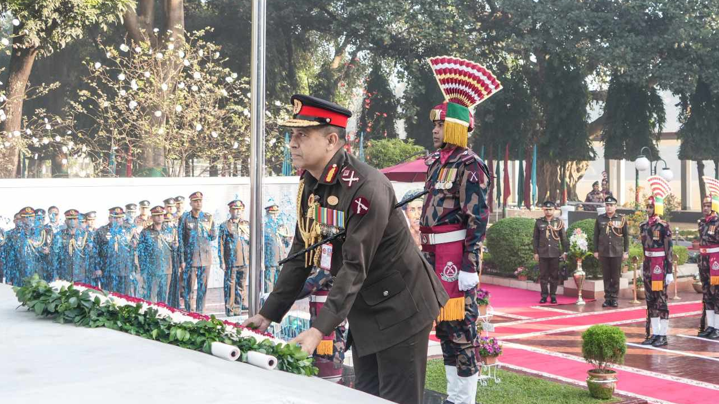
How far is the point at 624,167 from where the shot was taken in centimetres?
3072

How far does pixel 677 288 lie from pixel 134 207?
985 centimetres

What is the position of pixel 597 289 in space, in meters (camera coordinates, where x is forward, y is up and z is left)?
(13.56, -1.49, -4.04)

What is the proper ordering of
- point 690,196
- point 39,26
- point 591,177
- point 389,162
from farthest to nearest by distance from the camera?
point 591,177 > point 690,196 > point 389,162 > point 39,26

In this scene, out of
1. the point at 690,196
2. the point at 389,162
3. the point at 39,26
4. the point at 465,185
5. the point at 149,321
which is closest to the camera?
the point at 149,321

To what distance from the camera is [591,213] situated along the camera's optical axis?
19.6 metres

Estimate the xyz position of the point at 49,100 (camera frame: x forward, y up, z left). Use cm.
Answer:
(1541, 195, 595)

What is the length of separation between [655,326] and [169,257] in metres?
6.05

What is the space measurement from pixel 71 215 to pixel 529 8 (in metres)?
16.6

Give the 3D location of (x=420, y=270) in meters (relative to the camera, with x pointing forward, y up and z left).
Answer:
(3.24, -0.28, -0.25)

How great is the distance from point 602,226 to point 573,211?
742 cm

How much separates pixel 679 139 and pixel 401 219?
74.3 feet

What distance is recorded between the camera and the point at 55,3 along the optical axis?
601 inches

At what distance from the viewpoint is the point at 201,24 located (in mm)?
19566

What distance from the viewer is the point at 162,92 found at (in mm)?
15306

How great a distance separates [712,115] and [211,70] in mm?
14562

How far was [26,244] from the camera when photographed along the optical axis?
31.0 ft

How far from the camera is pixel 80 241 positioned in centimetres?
982

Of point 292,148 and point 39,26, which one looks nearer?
point 292,148

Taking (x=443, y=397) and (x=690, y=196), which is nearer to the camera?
(x=443, y=397)

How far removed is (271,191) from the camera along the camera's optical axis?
10578 millimetres

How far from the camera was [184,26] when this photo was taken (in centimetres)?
1919
